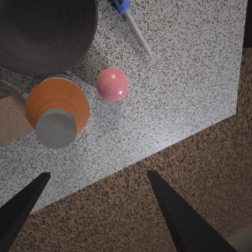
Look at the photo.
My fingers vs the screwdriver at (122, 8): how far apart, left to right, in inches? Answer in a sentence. Taken left-right from the claw, the screwdriver at (122, 8) is located 1.2 in to the right.
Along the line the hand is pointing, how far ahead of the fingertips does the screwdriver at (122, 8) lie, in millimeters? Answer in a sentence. The gripper's remaining advance to be level with the screwdriver at (122, 8) is 143 mm.
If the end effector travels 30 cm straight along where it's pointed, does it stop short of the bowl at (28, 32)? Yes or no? No.
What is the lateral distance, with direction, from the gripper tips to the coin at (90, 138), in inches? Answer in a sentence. The left-right offset of the coin at (90, 138) with respect to the end effector is 1.1 in to the left.
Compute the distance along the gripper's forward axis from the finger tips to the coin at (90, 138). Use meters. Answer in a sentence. The remaining forward travel before the fingers are even with the coin at (90, 138) is 0.171 m.
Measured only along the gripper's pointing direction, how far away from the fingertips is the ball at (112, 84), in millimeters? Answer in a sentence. The approach depth from the fingertips to the ball at (112, 84) is about 115 mm.
